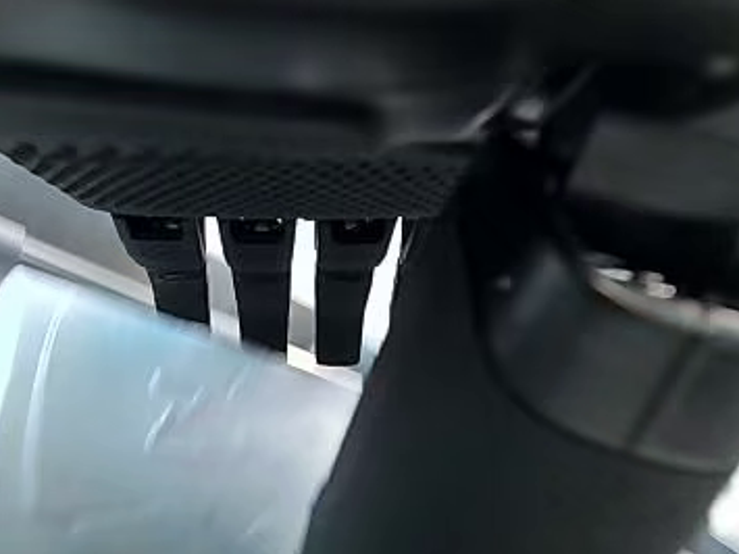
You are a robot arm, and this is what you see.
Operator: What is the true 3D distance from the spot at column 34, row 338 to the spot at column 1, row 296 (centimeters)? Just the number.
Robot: 2.7
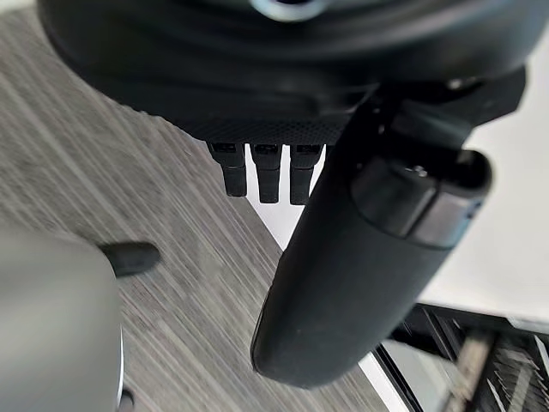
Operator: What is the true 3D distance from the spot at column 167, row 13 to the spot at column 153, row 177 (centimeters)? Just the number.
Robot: 62.6
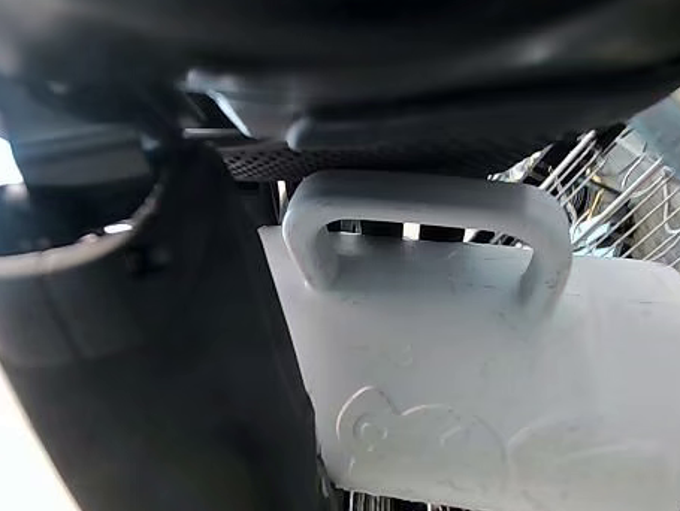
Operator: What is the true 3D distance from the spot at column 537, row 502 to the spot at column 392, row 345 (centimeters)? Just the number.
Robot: 4.7
